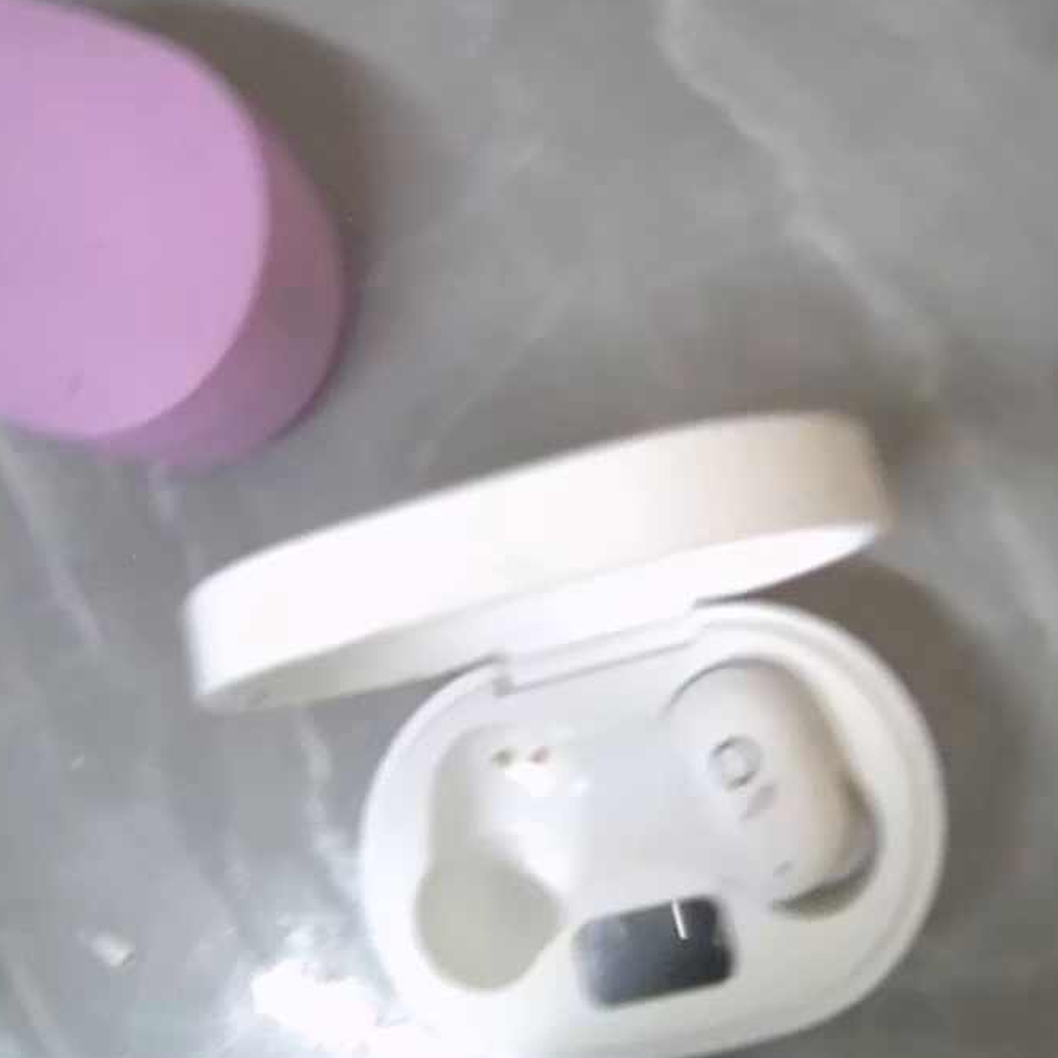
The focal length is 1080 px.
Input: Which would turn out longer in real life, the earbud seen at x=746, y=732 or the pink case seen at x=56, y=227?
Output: The pink case
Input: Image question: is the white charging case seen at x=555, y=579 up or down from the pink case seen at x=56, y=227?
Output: Down
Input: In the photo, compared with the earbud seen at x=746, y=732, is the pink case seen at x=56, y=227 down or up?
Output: Up
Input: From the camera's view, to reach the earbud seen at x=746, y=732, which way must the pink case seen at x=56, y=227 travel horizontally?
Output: Right
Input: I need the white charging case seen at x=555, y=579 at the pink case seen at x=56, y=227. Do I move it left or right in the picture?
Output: Left
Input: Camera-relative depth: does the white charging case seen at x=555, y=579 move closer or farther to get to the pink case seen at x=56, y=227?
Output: Farther
